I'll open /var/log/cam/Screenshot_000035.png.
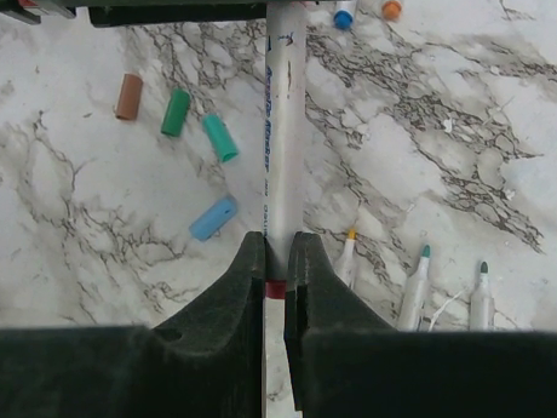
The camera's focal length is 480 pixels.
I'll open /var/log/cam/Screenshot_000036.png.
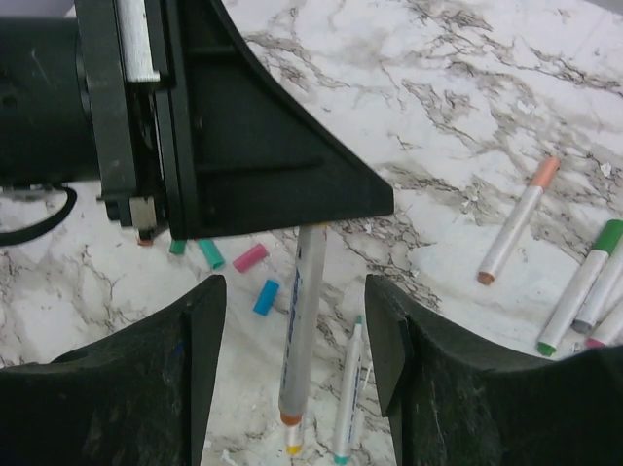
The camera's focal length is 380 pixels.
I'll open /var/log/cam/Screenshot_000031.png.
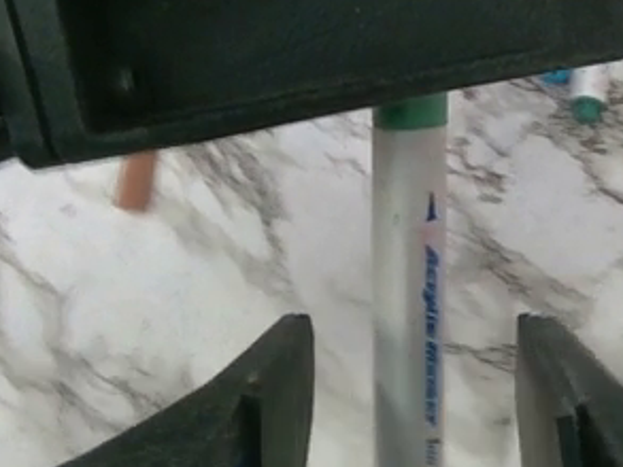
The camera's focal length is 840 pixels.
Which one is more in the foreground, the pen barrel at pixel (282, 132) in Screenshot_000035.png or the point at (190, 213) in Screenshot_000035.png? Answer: the pen barrel at pixel (282, 132) in Screenshot_000035.png
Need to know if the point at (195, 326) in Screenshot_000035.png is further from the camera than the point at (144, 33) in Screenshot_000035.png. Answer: no
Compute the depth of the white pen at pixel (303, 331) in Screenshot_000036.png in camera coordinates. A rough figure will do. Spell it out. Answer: sixteen centimetres
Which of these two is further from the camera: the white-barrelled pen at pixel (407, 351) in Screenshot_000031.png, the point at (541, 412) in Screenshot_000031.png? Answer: the white-barrelled pen at pixel (407, 351) in Screenshot_000031.png
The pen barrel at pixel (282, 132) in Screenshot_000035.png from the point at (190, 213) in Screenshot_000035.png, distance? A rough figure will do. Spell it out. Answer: eighteen centimetres
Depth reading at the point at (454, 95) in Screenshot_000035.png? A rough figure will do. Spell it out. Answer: twenty-nine centimetres
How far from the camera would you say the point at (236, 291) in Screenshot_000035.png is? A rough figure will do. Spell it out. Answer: ten centimetres
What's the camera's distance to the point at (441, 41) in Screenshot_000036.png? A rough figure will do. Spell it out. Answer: thirty-seven centimetres
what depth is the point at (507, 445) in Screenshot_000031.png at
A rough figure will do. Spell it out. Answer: twenty-nine centimetres
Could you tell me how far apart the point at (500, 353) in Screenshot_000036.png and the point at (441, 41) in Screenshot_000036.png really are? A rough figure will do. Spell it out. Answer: thirty-eight centimetres
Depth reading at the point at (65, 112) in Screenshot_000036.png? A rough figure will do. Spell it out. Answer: twelve centimetres
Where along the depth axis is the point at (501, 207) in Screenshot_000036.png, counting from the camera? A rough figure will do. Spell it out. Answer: thirty-two centimetres
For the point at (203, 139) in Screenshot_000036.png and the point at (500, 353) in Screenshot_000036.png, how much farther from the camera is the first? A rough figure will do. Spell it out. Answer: six centimetres
